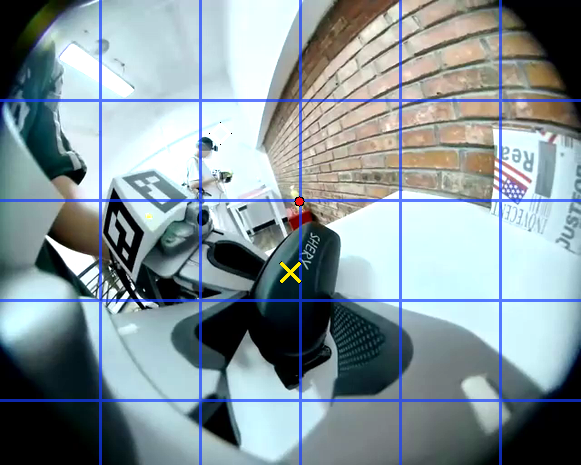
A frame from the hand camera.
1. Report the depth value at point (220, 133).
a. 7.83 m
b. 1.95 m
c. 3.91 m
b. 1.95 m
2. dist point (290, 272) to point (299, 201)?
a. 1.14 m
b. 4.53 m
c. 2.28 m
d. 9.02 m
a. 1.14 m
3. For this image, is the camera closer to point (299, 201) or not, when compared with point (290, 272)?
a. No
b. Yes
a. No
